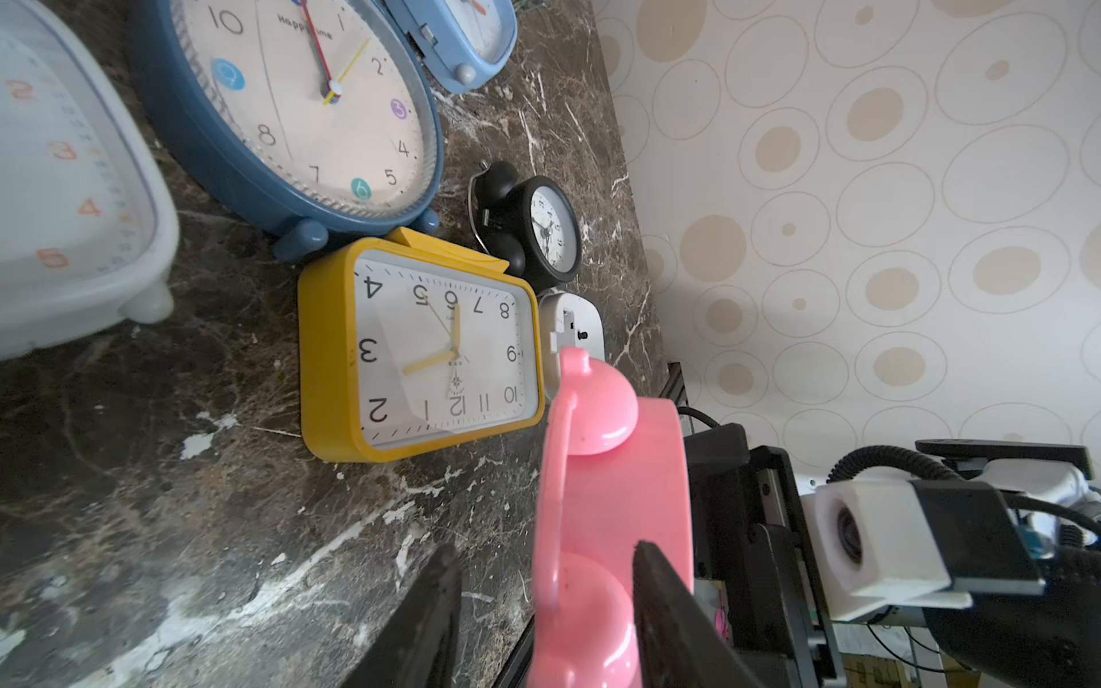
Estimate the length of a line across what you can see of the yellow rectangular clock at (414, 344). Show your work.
True span ≈ 15.0 cm
Opposite edges: (300, 351), (540, 338)
Span in the image = √((540 − 300)² + (351 − 338)²) = 240 px
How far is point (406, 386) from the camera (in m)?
0.197
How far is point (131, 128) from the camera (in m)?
0.114
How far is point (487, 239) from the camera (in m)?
0.274
